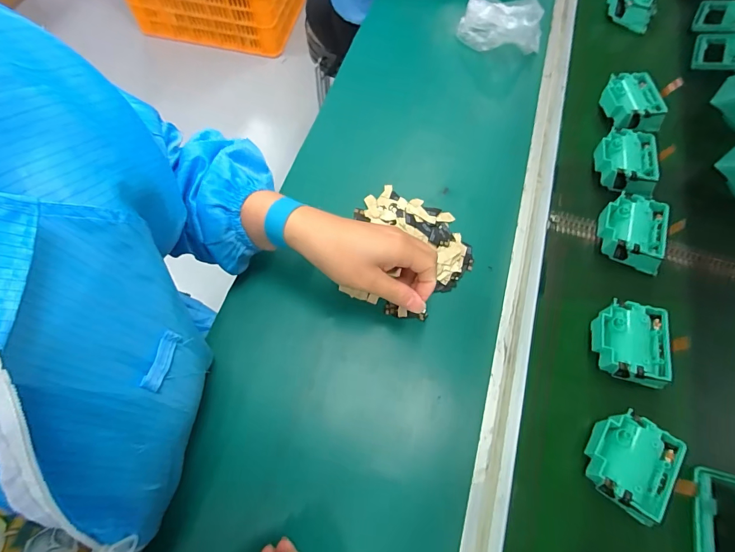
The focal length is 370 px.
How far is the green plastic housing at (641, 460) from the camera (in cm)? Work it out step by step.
Opposite edges: (589, 436), (673, 490)
Real size ≈ 9.2 cm
Apparent size = √((673 - 589)² + (490 - 436)²) = 100 px
Distance from the camera = focal length · real size / apparent size = 370 · 9.2 / 100 = 34.0 cm
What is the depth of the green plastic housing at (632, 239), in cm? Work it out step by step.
Opposite edges: (636, 194), (636, 270)
Real size ≈ 9.0 cm
Apparent size = 270 - 194 = 76 px
Distance from the camera = focal length · real size / apparent size = 370 · 9.0 / 76 = 43.8 cm
